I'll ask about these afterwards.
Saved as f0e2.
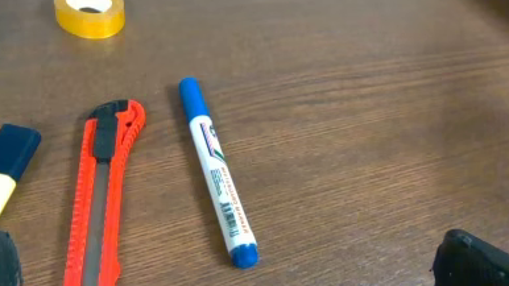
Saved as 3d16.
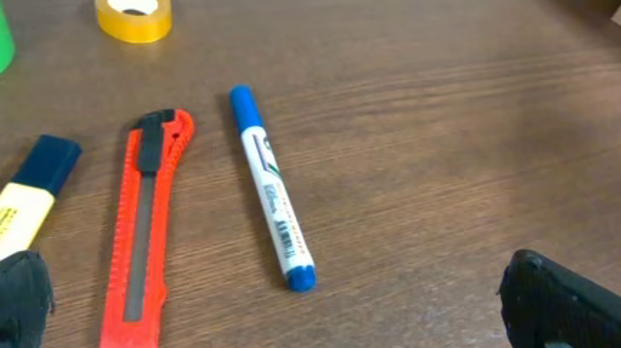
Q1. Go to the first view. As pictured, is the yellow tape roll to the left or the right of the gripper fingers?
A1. Left.

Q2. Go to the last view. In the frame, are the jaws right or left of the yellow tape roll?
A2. Right.

